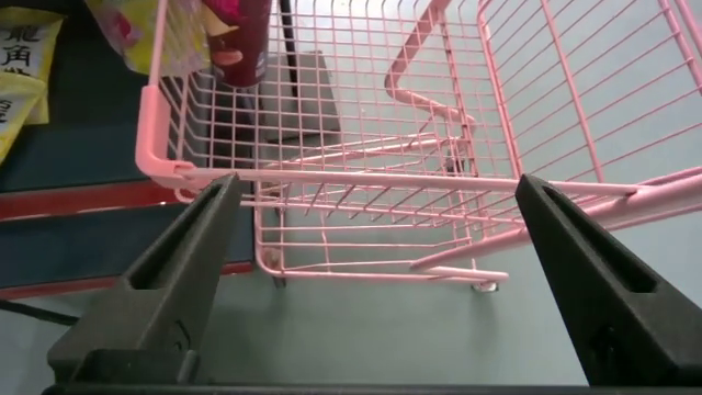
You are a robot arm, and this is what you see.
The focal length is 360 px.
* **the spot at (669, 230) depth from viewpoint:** 106 centimeters
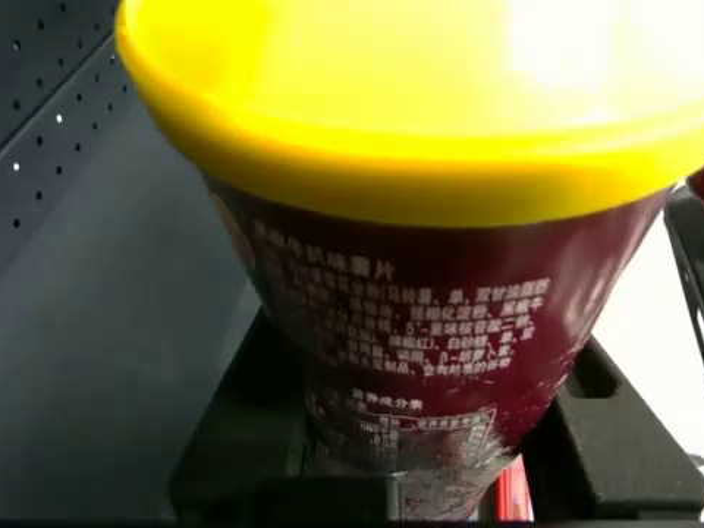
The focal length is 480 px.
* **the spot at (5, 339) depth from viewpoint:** 27 centimeters
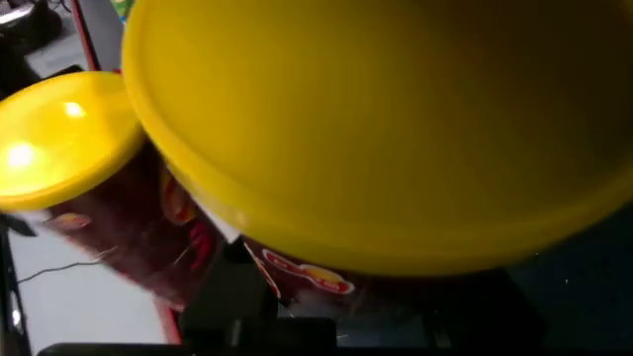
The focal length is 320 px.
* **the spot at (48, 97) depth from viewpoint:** 12 centimeters
